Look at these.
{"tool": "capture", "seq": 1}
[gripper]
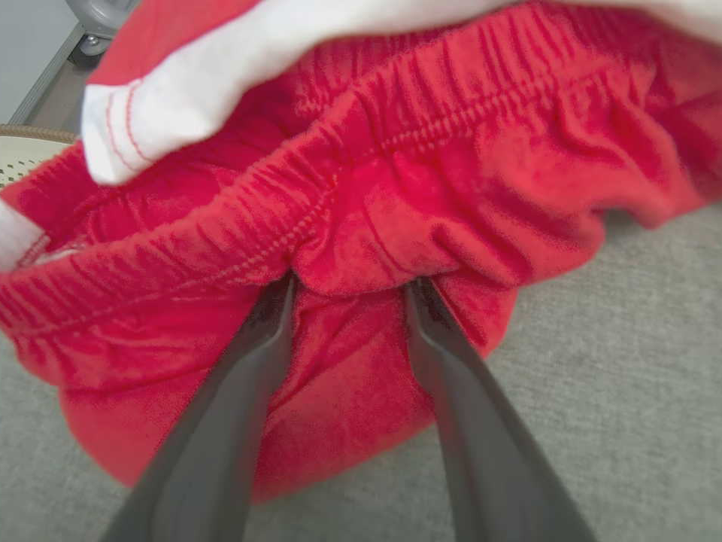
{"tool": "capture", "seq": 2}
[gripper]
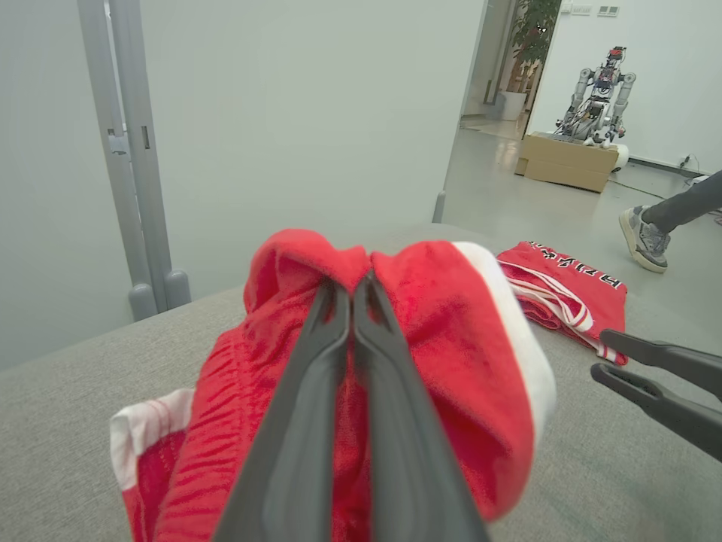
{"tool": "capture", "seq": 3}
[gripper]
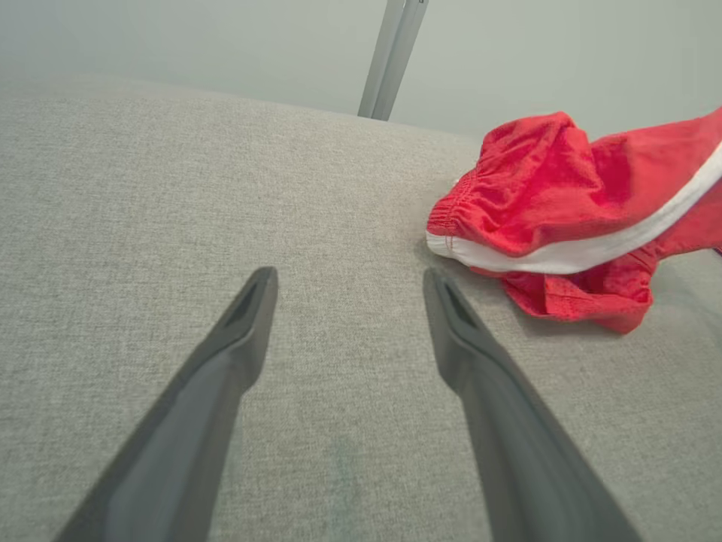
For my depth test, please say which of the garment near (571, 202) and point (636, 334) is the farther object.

point (636, 334)

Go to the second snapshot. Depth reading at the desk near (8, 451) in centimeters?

21.9

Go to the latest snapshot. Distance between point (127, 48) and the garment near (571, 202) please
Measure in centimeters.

67.5

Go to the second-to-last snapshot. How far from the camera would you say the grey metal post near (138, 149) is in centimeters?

53.3

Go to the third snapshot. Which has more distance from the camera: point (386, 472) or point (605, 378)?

point (605, 378)

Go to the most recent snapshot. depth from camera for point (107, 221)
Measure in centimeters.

18.9

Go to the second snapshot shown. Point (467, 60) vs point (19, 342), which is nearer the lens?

point (19, 342)

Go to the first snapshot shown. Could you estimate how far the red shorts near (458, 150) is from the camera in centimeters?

8.2

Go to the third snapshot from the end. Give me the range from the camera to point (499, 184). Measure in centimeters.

8.0

